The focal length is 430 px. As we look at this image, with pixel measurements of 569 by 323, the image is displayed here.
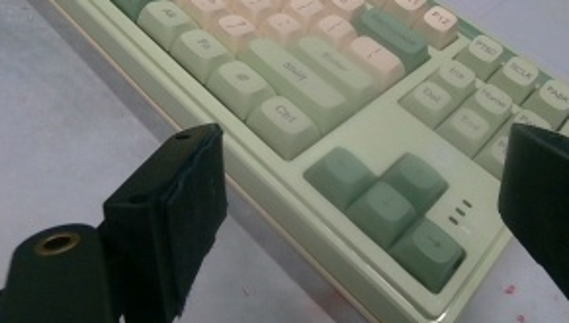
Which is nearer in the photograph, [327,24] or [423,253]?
[423,253]

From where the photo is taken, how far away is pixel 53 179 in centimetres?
15.8

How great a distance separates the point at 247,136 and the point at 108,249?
88mm

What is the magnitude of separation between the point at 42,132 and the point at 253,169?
0.083 meters

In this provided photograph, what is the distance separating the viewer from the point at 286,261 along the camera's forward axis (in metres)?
0.152

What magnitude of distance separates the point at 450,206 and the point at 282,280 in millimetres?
64

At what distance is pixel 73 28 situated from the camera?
8.14 inches

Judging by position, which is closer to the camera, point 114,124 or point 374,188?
point 374,188

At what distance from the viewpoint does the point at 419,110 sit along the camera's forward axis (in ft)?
0.555

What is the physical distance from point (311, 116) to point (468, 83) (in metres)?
0.072

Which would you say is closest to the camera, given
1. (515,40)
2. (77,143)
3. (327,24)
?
(77,143)

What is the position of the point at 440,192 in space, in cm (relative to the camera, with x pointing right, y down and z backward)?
(5.7, 1.1, -14.9)

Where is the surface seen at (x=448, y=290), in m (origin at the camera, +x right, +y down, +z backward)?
(0.051, 0.040, -0.129)

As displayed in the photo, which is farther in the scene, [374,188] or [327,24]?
[327,24]

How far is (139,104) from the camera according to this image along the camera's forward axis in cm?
18.4

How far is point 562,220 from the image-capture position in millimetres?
75

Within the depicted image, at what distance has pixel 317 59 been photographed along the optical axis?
17.5 centimetres

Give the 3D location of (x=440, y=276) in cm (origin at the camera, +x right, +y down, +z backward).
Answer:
(4.8, 3.5, -12.7)

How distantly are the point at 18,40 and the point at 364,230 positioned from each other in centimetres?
17.1

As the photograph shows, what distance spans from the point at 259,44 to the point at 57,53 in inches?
3.60

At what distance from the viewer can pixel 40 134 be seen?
0.553ft

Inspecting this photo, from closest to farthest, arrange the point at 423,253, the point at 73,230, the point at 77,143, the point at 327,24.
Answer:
the point at 73,230
the point at 423,253
the point at 77,143
the point at 327,24

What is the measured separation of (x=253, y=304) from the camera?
14.1cm
